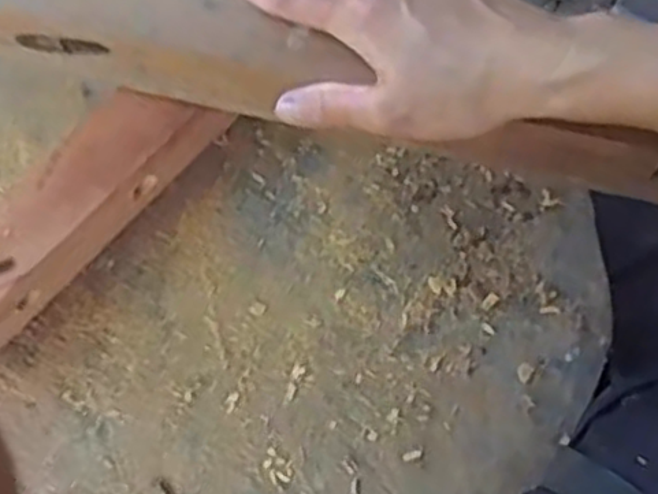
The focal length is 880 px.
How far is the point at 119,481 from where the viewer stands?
46.6cm

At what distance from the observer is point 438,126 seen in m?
0.379

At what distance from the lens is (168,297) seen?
48.7cm

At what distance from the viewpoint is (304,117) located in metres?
0.415

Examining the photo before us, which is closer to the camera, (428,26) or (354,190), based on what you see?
(428,26)

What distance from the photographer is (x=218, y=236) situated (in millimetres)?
496

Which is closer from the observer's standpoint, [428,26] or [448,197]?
[428,26]

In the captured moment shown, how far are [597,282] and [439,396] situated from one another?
10.7cm

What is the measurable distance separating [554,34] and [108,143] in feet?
0.753

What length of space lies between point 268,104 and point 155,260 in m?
0.119

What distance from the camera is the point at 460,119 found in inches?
14.74

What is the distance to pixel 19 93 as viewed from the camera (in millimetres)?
515

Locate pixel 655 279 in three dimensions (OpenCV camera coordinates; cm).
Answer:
(21.3, 2.0, 58.8)

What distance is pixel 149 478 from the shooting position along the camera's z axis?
0.466 metres

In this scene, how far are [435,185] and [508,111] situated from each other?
5.47 inches

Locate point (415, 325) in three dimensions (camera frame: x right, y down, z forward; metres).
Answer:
(0.046, 0.041, 0.483)

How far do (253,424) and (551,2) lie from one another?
3.460 ft

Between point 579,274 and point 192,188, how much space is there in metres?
0.221

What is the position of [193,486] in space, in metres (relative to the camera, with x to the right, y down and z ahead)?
(-0.071, 0.123, 0.464)

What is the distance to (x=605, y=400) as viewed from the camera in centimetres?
46.2

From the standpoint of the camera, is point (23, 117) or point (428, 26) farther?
point (23, 117)
